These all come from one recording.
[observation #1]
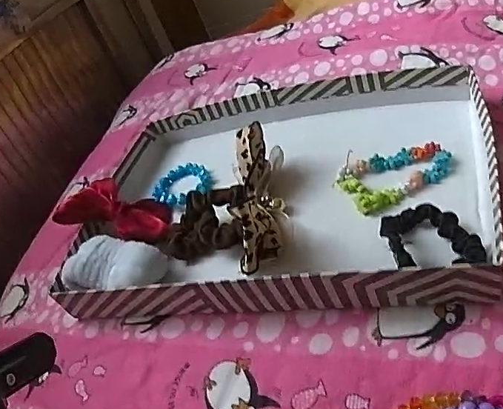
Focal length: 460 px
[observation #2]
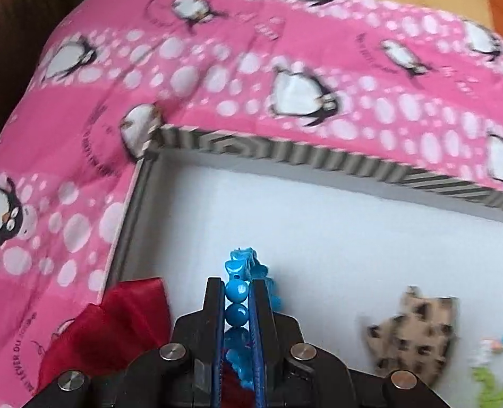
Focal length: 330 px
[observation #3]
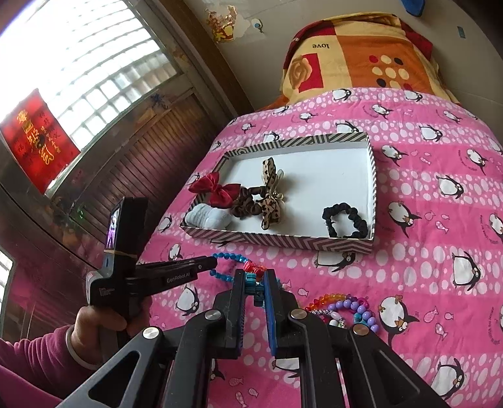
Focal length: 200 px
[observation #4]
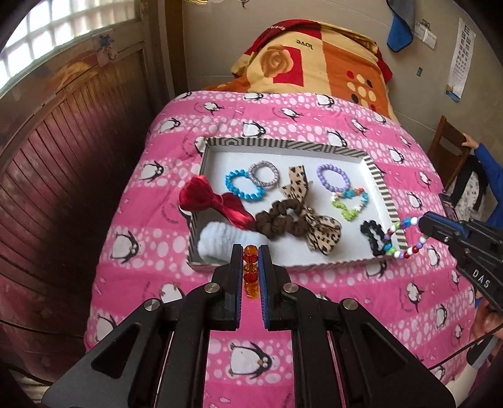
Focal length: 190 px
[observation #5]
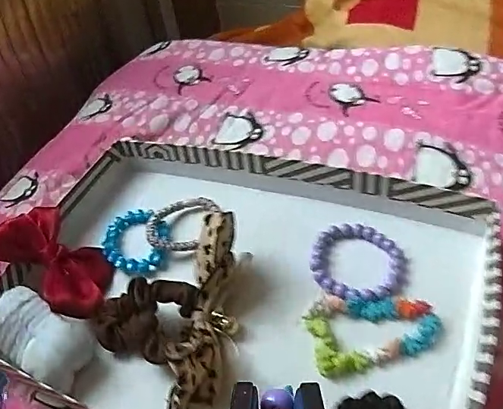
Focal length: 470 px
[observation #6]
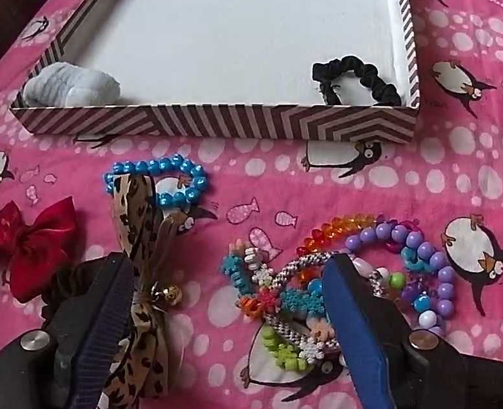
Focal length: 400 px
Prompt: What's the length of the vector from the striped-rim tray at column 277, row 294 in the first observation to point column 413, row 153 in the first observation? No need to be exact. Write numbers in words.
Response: Sixteen centimetres.

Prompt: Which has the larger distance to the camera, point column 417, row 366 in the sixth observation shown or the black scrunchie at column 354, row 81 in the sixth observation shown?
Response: The black scrunchie at column 354, row 81 in the sixth observation shown.

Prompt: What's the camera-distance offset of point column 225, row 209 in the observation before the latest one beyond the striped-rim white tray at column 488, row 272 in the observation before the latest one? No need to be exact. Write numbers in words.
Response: Eleven centimetres.

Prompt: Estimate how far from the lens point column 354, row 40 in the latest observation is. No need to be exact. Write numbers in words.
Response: Thirty-one centimetres.

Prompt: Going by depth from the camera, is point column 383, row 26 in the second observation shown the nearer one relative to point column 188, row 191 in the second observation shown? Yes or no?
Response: No.

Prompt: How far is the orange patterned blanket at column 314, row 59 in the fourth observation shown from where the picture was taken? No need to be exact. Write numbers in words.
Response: Forty-five centimetres.

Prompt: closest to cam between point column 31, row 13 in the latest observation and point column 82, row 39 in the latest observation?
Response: Point column 82, row 39 in the latest observation.

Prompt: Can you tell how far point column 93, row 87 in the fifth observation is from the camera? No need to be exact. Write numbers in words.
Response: Seventy-two centimetres.

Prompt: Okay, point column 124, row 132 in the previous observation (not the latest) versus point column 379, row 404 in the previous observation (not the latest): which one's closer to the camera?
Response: Point column 379, row 404 in the previous observation (not the latest).

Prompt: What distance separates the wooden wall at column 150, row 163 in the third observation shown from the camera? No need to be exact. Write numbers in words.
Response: Fifty-nine centimetres.

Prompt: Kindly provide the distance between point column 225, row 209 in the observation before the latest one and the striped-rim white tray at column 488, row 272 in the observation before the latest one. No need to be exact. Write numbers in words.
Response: Twenty-one centimetres.

